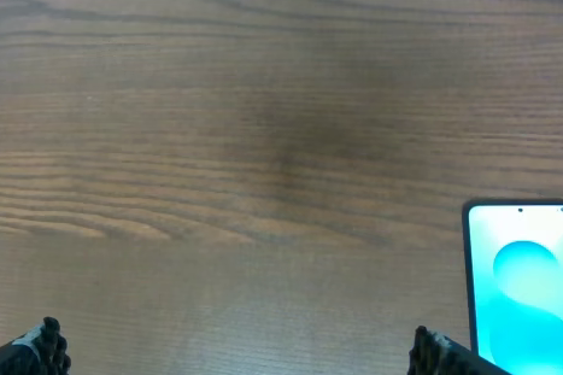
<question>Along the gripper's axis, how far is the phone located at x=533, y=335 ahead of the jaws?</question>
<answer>~13.4 cm</answer>
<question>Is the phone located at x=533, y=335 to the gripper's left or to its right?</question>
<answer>right</answer>
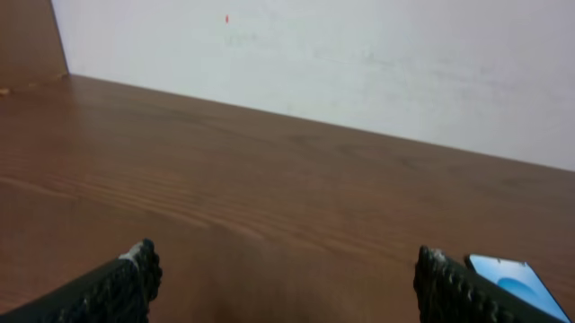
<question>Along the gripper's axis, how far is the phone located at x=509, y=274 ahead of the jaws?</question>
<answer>~16.0 cm</answer>
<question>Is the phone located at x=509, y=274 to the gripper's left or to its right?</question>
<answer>right</answer>
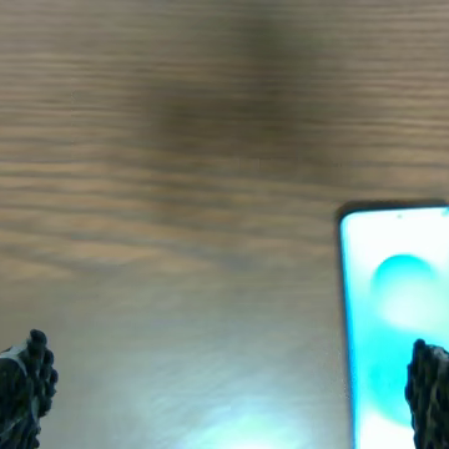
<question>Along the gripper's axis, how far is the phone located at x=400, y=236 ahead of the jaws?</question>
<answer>~14.5 cm</answer>
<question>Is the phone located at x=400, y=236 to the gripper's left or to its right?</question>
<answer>right</answer>
